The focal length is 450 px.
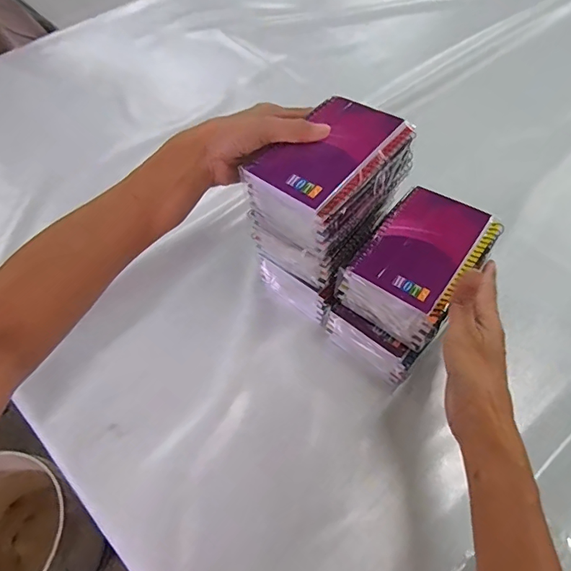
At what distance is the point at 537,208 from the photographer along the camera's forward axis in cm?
60.2

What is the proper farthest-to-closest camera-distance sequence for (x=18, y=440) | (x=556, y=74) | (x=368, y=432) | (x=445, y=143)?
(x=18, y=440) > (x=556, y=74) > (x=445, y=143) > (x=368, y=432)

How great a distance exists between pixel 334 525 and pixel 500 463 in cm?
17.5

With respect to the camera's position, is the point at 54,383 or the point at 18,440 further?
the point at 18,440

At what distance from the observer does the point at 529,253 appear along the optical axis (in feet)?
1.850

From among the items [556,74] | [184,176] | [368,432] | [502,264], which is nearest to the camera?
[184,176]

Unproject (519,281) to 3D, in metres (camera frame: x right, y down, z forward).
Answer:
(0.281, -0.005, 0.542)

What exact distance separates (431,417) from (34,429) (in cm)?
38.5

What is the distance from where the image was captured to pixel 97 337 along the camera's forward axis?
487 mm

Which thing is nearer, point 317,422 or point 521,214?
point 317,422

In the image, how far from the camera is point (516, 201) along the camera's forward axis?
61.1 centimetres

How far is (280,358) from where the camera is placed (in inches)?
18.77

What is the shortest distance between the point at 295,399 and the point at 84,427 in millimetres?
207

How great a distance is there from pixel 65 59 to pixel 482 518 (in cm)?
86.9

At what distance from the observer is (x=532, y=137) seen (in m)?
0.670

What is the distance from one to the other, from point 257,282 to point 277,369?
0.105 m

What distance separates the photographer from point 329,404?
0.458 metres

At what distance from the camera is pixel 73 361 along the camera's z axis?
0.475 m

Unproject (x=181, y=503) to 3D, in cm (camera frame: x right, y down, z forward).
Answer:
(-9.4, 19.8, 40.9)

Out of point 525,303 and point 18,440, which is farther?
point 18,440

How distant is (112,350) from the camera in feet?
1.565

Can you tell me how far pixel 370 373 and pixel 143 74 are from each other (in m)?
0.611

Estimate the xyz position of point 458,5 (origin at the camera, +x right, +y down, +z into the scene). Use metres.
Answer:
(0.331, -0.538, 0.866)
